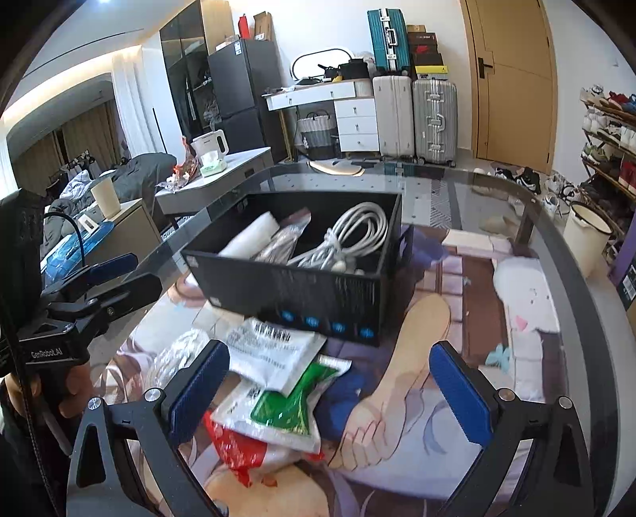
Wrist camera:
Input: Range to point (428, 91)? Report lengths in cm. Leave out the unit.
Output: 131.4
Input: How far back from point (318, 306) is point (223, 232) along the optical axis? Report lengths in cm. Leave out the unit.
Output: 6.8
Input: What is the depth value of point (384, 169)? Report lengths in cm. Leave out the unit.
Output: 52.1
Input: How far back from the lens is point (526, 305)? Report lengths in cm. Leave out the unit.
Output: 18.2
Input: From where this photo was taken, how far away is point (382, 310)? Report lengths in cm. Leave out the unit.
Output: 16.2
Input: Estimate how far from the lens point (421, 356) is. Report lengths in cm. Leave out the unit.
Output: 17.1
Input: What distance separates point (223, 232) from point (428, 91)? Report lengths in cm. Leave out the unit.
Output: 189.5
